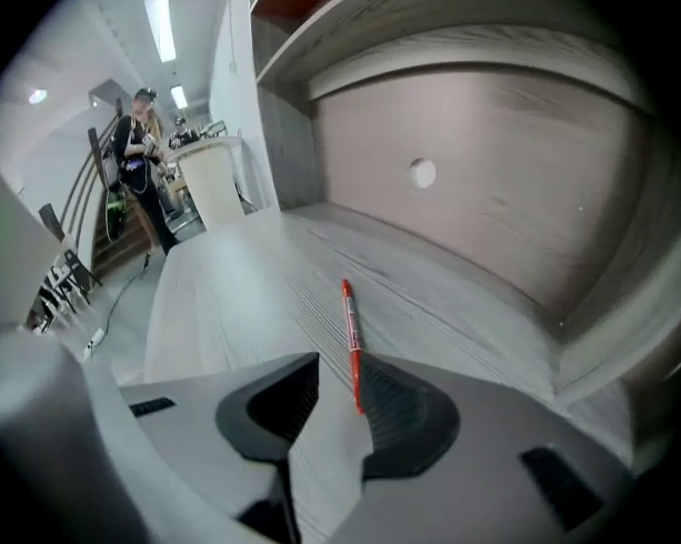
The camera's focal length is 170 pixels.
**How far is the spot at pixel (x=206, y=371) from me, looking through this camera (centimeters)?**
13.1

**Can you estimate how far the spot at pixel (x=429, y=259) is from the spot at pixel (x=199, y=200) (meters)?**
1.295

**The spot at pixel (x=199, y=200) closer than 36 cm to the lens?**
No

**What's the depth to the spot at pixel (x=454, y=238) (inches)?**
8.8

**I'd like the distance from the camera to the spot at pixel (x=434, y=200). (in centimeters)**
22.5

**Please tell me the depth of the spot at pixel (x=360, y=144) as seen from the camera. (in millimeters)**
278

